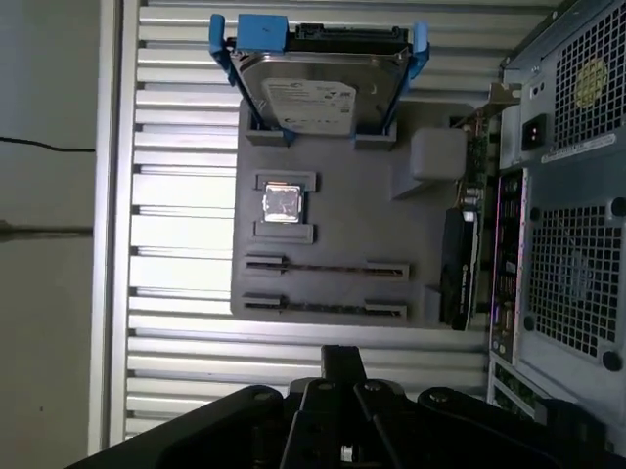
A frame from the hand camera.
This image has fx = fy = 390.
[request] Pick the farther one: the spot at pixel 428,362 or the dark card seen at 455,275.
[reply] The spot at pixel 428,362 is more distant.
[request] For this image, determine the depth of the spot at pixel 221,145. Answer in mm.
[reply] About 362 mm from the camera.
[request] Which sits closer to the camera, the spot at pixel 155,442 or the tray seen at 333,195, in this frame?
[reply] Closer: the spot at pixel 155,442
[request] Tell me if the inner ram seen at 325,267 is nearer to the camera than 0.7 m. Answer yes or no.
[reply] yes
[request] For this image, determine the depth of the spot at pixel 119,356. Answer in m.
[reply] 0.37 m, roughly.
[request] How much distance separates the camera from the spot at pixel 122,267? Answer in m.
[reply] Its depth is about 0.36 m.
